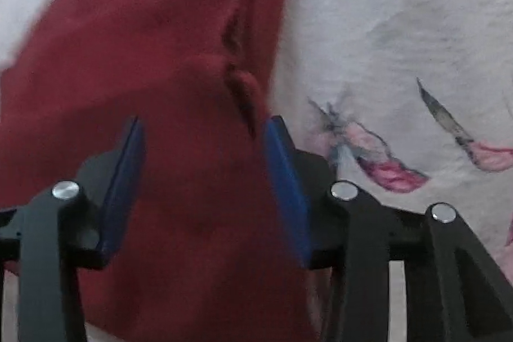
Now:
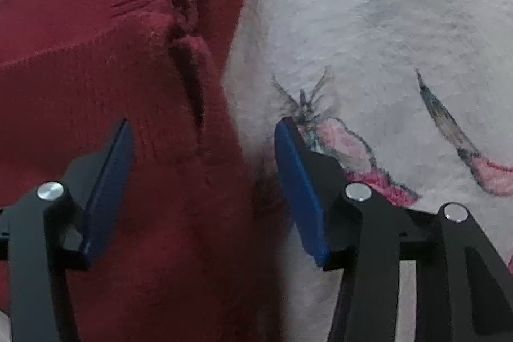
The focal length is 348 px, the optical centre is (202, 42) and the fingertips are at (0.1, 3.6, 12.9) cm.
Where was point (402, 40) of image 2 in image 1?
[404, 57]
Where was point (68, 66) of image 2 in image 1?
[138, 103]
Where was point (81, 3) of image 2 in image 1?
[144, 48]
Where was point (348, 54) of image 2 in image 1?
[363, 73]
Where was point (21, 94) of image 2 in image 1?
[98, 130]
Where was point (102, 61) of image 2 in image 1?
[169, 97]
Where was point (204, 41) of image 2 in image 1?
[251, 74]
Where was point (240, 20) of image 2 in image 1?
[278, 52]
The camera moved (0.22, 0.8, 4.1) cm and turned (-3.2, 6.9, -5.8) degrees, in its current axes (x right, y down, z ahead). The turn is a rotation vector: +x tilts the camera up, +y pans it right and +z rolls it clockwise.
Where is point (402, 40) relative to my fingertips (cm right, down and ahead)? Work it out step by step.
Same point in image 1: (404, 57)
Lens distortion: too large to triangulate
Depth by eye ~ 11.5 cm
Right of the camera ~ 7.5 cm
Down from the camera ~ -0.1 cm
From the fingertips = (right, down, depth) - fingertips = (7.5, -0.1, 11.5) - (0.1, 3.6, 12.9) = (7.4, -3.7, -1.4) cm
Between the fingers? no
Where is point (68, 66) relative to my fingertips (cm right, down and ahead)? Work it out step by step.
Same point in image 1: (138, 103)
Lens distortion: too large to triangulate
Depth by eye ~ 18.3 cm
Right of the camera ~ -7.4 cm
Down from the camera ~ 1.3 cm
From the fingertips = (right, down, depth) - fingertips = (-7.4, 1.3, 18.3) - (0.1, 3.6, 12.9) = (-7.5, -2.3, 5.4) cm
Between the fingers? no
